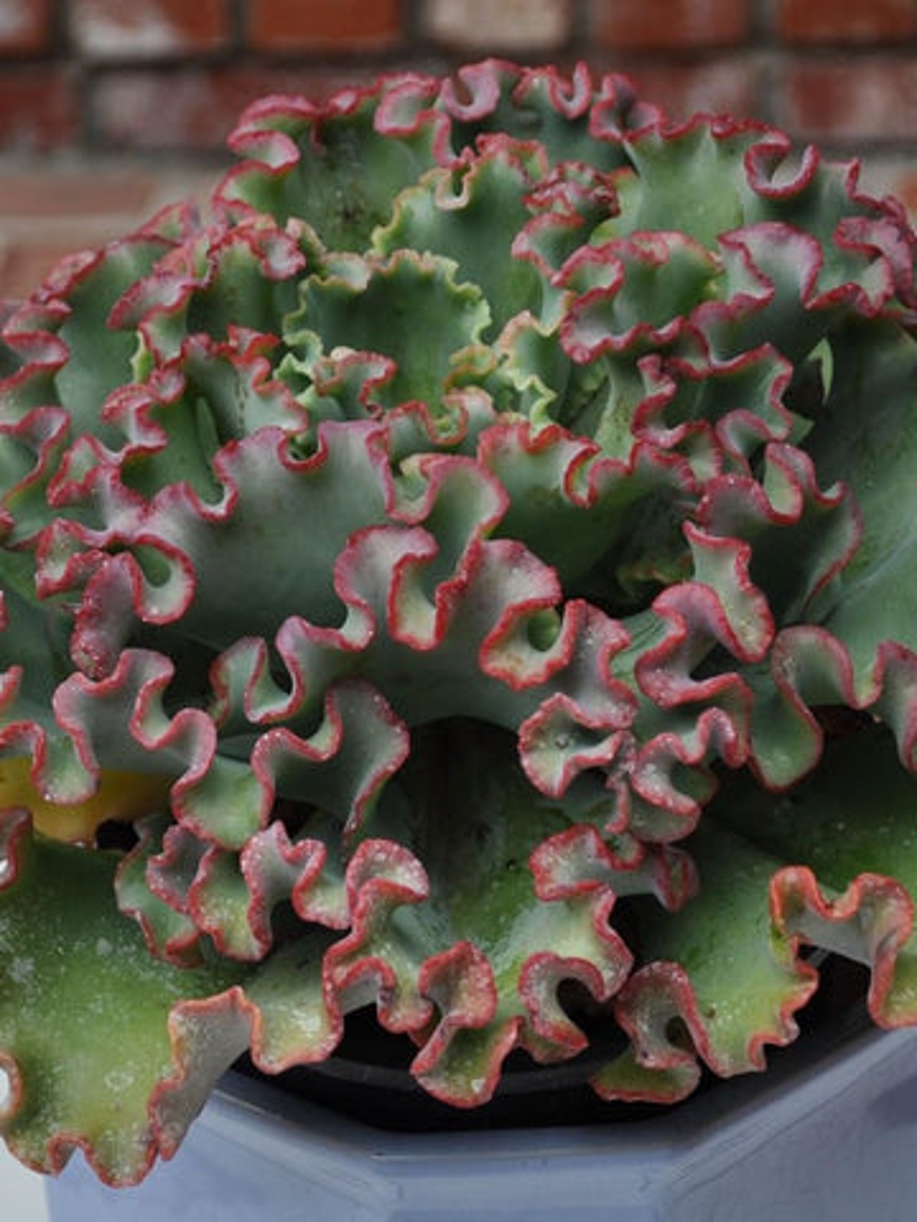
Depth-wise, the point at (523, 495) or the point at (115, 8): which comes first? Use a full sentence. Comparing how far the point at (523, 495) and the point at (115, 8) are from the camera, the nearer is the point at (523, 495).
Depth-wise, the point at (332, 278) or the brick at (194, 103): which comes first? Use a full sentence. Comparing how far the point at (332, 278) and the brick at (194, 103) are from the camera, the nearer is the point at (332, 278).
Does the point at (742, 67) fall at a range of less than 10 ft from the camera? Yes.
